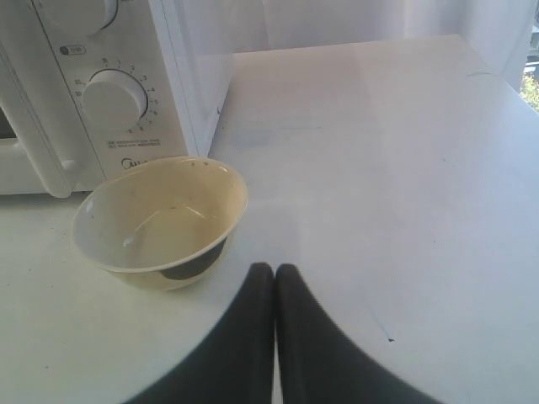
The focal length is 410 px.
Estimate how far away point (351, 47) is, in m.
0.677
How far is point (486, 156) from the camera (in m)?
0.406
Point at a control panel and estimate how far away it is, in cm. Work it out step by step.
Location: (127, 93)
Opposite edges: (71, 91), (164, 61)
Span in pixels = sqrt((164 - 71)^2 + (91 - 61)^2) = 98 px
Real span ≈ 7.6 cm
Depth = focal length * real span / span in pixels = 410 * 7.6 / 98 = 31.8 cm
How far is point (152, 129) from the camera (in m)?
0.340
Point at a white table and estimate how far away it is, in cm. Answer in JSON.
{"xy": [404, 167], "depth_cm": 40.3}
